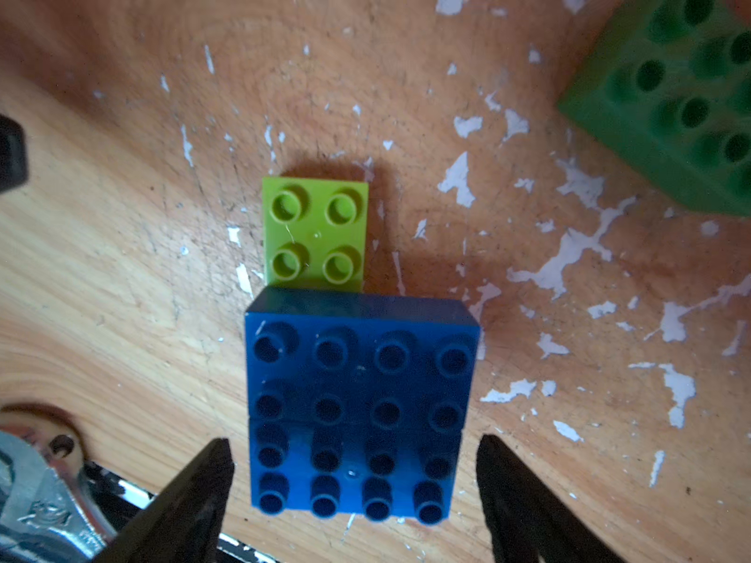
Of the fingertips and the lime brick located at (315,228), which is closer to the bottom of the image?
The fingertips are nearer the bottom of the image than the lime brick located at (315,228).
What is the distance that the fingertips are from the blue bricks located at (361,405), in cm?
roughly 1.4 cm
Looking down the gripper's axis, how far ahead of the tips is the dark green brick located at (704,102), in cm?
3.4 cm ahead.
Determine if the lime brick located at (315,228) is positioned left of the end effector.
yep
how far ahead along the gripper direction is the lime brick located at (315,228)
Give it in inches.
I'd say 1.3 in.
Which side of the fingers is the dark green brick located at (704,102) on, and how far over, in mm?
Maybe 93 mm to the right.
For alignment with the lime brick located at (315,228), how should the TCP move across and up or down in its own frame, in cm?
Move the gripper 1.4 cm to the left and 5.5 cm up.
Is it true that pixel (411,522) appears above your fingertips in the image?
Nope.
